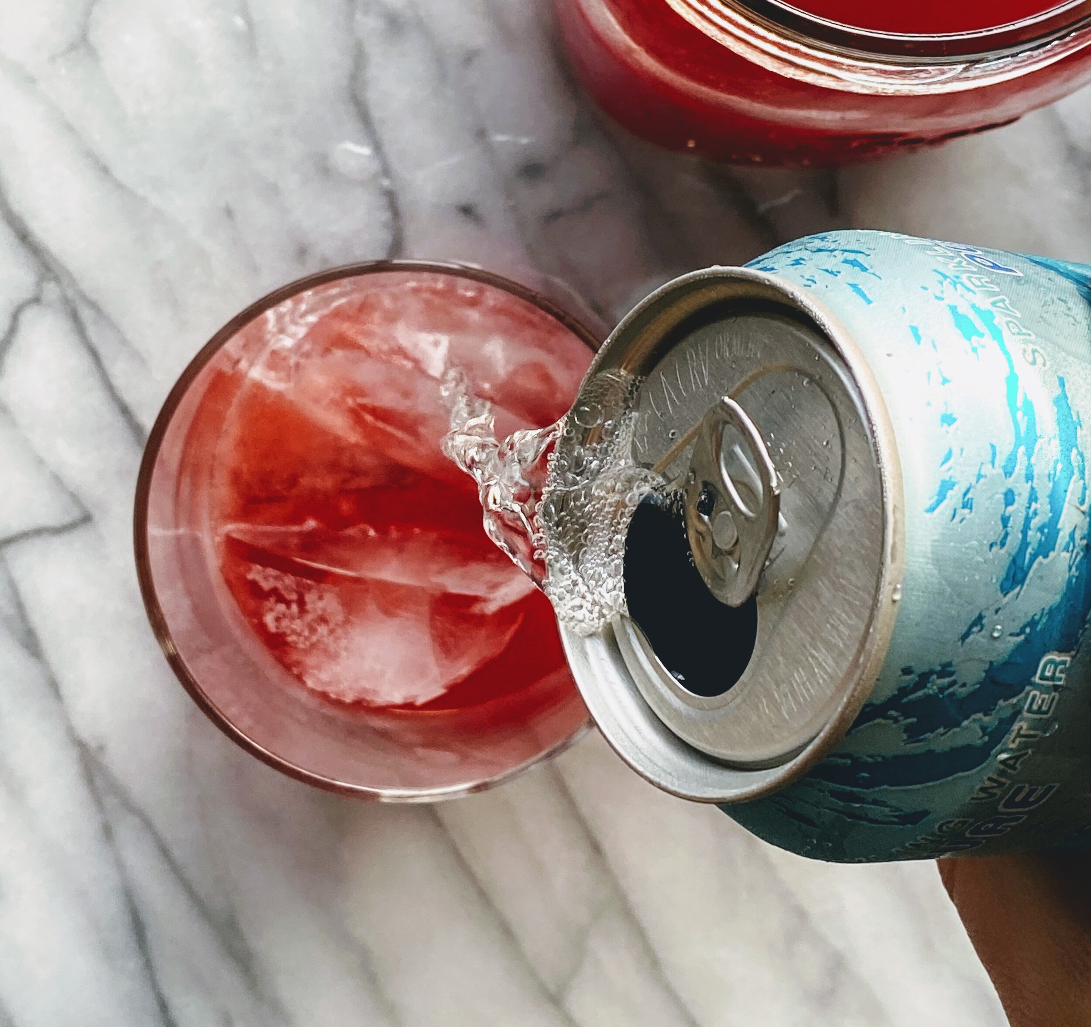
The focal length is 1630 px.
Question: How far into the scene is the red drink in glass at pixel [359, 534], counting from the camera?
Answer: Along the camera's viewing axis, the red drink in glass at pixel [359, 534] is 0.226 meters out.

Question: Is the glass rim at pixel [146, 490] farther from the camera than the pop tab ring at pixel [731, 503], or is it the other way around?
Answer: Of the glass rim at pixel [146, 490] and the pop tab ring at pixel [731, 503], the camera is farther from the glass rim.

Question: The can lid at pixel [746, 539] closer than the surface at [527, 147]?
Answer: yes

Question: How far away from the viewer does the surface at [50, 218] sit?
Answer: The camera is separated from the surface at [50, 218] by 0.240 meters.

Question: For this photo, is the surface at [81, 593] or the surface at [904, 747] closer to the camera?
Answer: Looking at the surface at [81, 593] and the surface at [904, 747], what sits nearer the lens is the surface at [904, 747].

